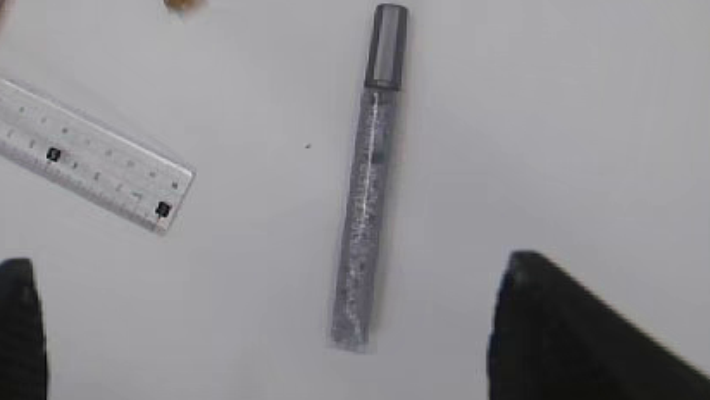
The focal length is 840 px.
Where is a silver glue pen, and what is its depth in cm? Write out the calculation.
Pixel: (367, 178)
Edges: (348, 350), (389, 4)
Size in pixels = √((389 − 348)² + (350 − 4)²) = 348 px
Physical size ≈ 12.9 cm
Depth = focal length × physical size / size in pixels = 840 × 12.9 / 348 = 31.1 cm
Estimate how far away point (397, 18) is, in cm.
31.7
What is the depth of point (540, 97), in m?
0.32
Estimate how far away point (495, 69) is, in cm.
31.9
